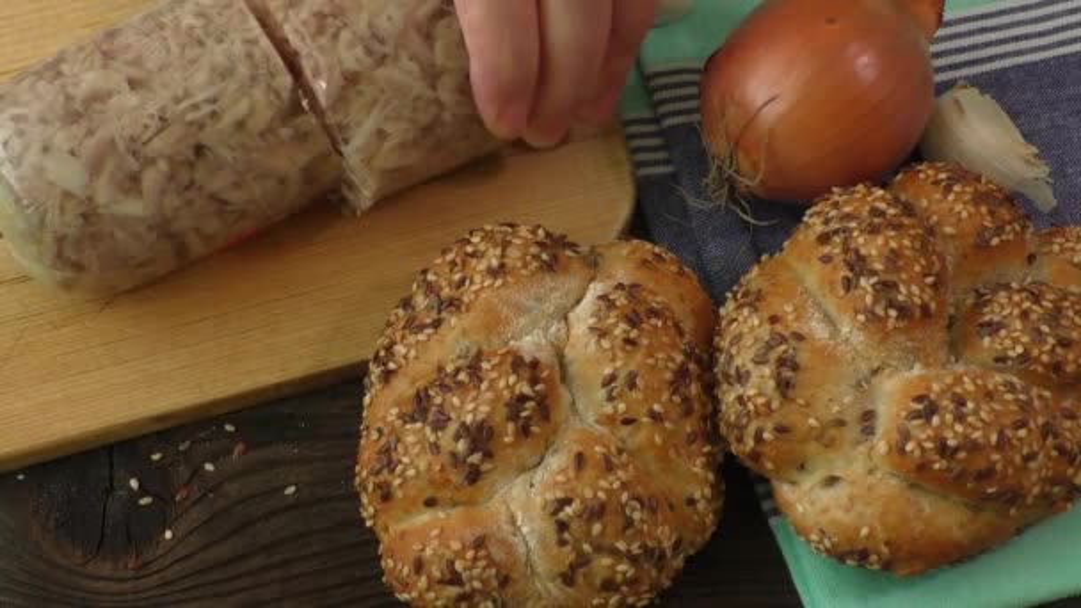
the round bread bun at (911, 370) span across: 10.4 centimetres
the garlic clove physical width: 2.0 centimetres
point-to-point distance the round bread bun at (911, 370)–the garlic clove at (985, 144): 10.4 centimetres
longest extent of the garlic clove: 4.6 centimetres
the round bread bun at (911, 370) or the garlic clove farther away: the garlic clove
